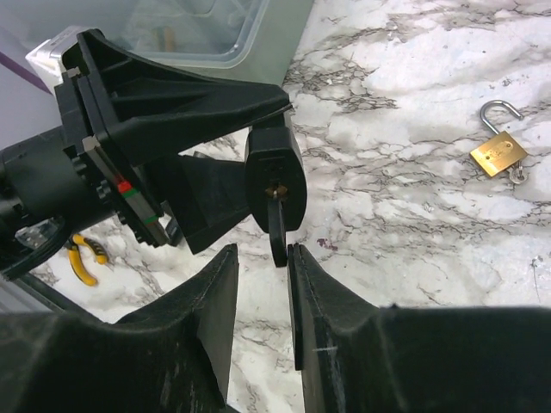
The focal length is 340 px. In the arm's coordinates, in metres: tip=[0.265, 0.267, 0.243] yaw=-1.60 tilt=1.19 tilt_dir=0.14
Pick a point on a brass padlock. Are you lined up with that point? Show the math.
Brass padlock: pixel (502, 152)
Going straight down, the gripper lands at: (265, 253)
Gap right in the image ≈ 0.141 m
Gap up in the image ≈ 0.112 m
Image right, in the arm's axes = (cos(yaw), sin(yaw)) = (cos(-1.60), sin(-1.60)) = (-0.029, -1.000)
Image up, in the arm's axes = (-sin(yaw), cos(yaw)) = (1.000, -0.029)
Move = gap right × image right + gap up × image up = 0.141 × (-0.029, -1.000) + 0.112 × (1.000, -0.029) = (0.108, -0.144) m
Goal = tip + move = (0.265, 0.267) + (0.108, -0.144) = (0.373, 0.123) m
Length of the move = √(0.108² + (-0.144)²) = 0.180 m
Lined up (within 0.02 m)? 0.180 ≥ 0.02, so no
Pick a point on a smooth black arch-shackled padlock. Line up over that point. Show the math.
Smooth black arch-shackled padlock: pixel (274, 172)
Going straight down, the gripper lands at: (265, 253)
Gap right in the image ≈ 0.006 m
Gap up in the image ≈ 0.036 m
Image right, in the arm's axes = (cos(yaw), sin(yaw)) = (cos(-1.60), sin(-1.60)) = (-0.029, -1.000)
Image up, in the arm's axes = (-sin(yaw), cos(yaw)) = (1.000, -0.029)
Move = gap right × image right + gap up × image up = 0.006 × (-0.029, -1.000) + 0.036 × (1.000, -0.029) = (0.036, -0.007) m
Goal = tip + move = (0.265, 0.267) + (0.036, -0.007) = (0.301, 0.260) m
Length of the move = √(0.036² + (-0.007)²) = 0.037 m
Lined up before moving (within 0.02 m)? 0.037 ≥ 0.02, so no
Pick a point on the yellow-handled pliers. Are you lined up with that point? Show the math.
Yellow-handled pliers: pixel (100, 255)
Going straight down, the gripper lands at: (265, 253)
Gap right in the image ≈ -0.376 m
Gap up in the image ≈ 0.054 m
Image right, in the arm's axes = (cos(yaw), sin(yaw)) = (cos(-1.60), sin(-1.60)) = (-0.029, -1.000)
Image up, in the arm's axes = (-sin(yaw), cos(yaw)) = (1.000, -0.029)
Move = gap right × image right + gap up × image up = -0.376 × (-0.029, -1.000) + 0.054 × (1.000, -0.029) = (0.065, 0.374) m
Goal = tip + move = (0.265, 0.267) + (0.065, 0.374) = (0.330, 0.641) m
Length of the move = √(0.065² + 0.374²) = 0.380 m
Lined up (within 0.02 m)? 0.380 ≥ 0.02, so no
